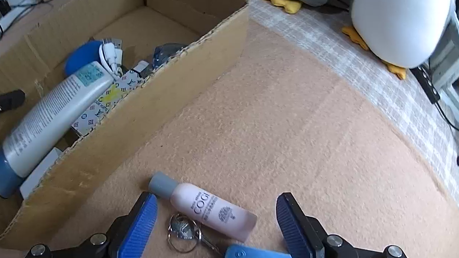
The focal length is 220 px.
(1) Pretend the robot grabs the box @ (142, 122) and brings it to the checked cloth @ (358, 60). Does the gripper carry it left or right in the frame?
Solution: right
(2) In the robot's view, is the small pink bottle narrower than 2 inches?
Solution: Yes
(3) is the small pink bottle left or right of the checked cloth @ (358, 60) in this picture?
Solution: left
